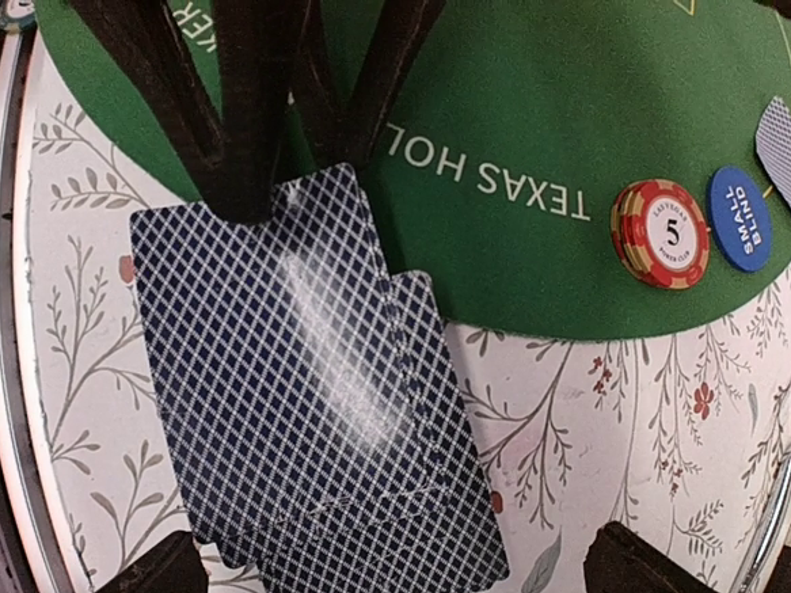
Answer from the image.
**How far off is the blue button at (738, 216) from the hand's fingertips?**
19.4 cm.

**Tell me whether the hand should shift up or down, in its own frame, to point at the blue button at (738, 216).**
Up.

